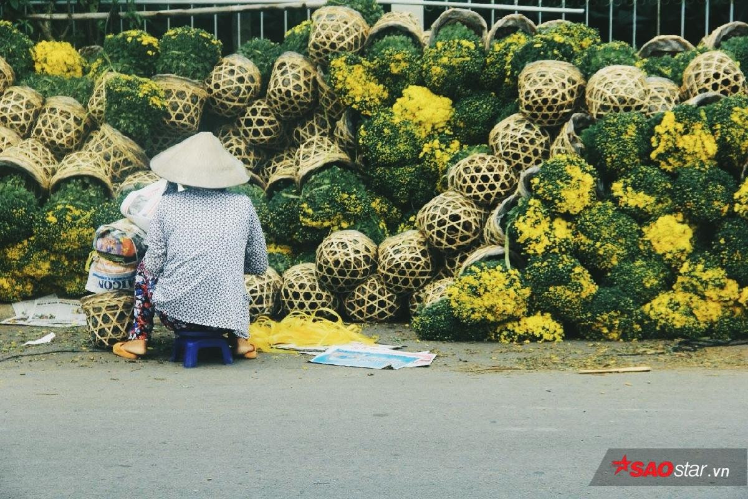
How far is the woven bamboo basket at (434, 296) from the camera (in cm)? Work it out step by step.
Endpoints: (409, 307), (454, 279)
Actual span ≈ 40.3 cm
Apparent span = √((454 − 409)² + (307 − 279)²) = 53 px
Focal length ≈ 1900 px
Distance from the camera = focal length × actual span ÷ apparent span = 1900 × 40.3 ÷ 53 = 1444.7 cm
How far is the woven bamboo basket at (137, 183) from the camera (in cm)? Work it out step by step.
Endpoints: (114, 195), (159, 178)
Actual span ≈ 40.3 cm
Apparent span = √((159 − 114)² + (195 − 178)²) = 48 px
Distance from the camera = focal length × actual span ÷ apparent span = 1900 × 40.3 ÷ 48 = 1595.2 cm
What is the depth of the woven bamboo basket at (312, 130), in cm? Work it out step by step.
Endpoints: (293, 135), (330, 125)
Actual span ≈ 35.4 cm
Apparent span = √((330 − 293)² + (135 − 125)²) = 38 px
Distance from the camera = focal length × actual span ÷ apparent span = 1900 × 35.4 ÷ 38 = 1770.0 cm
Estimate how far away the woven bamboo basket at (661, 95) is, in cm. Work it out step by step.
Endpoints: (653, 76), (653, 114)
Actual span ≈ 30.0 cm
Apparent span = 114 − 76 = 38 px
Distance from the camera = focal length × actual span ÷ apparent span = 1900 × 30.0 ÷ 38 = 1500.0 cm
